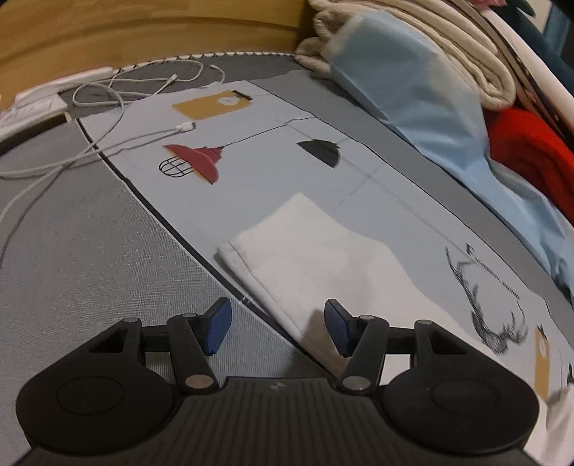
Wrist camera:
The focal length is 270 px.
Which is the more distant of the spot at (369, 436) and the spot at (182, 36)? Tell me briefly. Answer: That would be the spot at (182, 36).
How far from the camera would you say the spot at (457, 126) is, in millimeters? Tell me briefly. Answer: It's about 435 millimetres away.
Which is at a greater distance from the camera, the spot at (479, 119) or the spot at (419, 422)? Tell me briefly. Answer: The spot at (479, 119), by depth.
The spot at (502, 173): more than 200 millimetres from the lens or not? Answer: Yes
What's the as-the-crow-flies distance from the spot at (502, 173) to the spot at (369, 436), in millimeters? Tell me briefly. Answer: Looks like 705 millimetres.
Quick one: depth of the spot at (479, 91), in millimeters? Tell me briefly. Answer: 430 millimetres, roughly.
